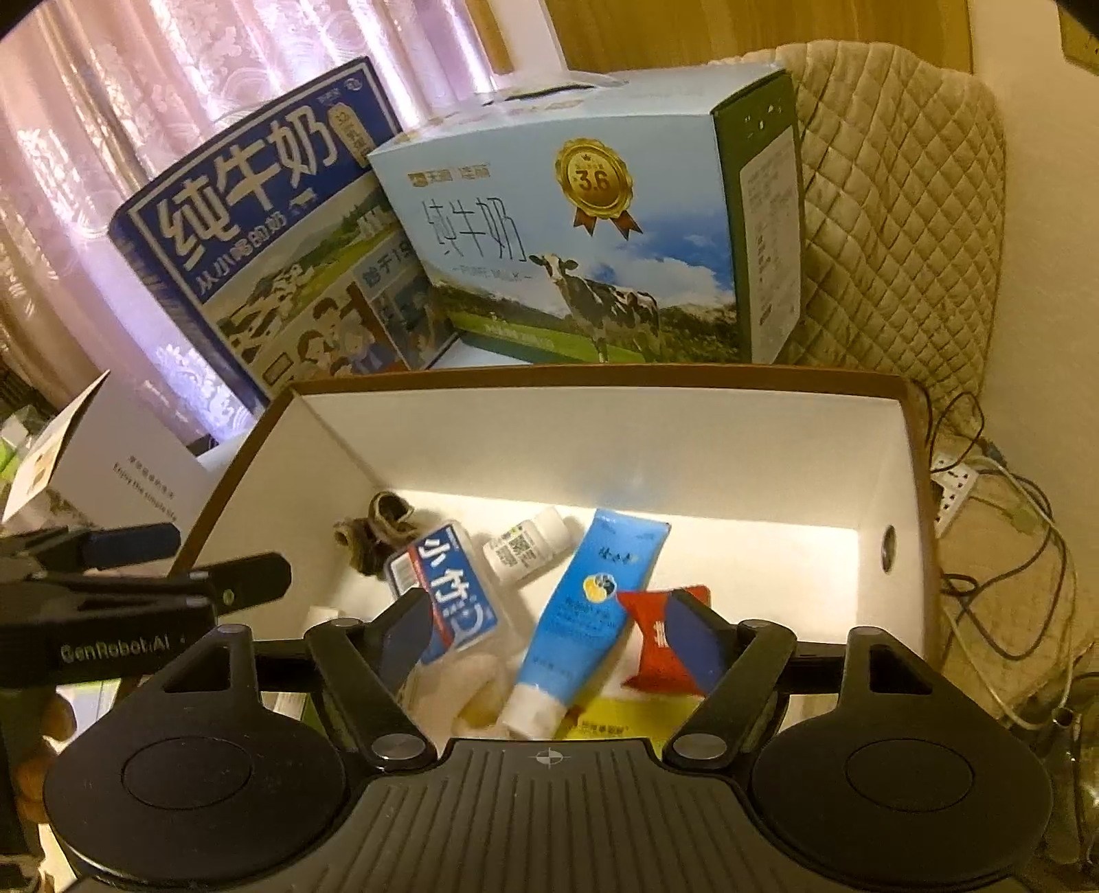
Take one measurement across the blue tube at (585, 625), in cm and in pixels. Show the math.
Actual span ~ 4.1 cm
Edge pixels: (547, 606), (616, 641)
Span in pixels = sqrt((616 - 547)**2 + (641 - 606)**2) = 77 px
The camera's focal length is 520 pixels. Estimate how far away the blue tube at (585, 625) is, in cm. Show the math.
Distance from the camera = focal length * actual span / span in pixels = 520 * 4.1 / 77 = 27.7 cm
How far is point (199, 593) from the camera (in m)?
0.13
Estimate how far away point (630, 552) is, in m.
0.28
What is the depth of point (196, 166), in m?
0.23
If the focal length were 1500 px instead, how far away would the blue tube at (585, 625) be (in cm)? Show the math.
Distance from the camera = focal length * actual span / span in pixels = 1500 * 4.1 / 77 = 79.9 cm
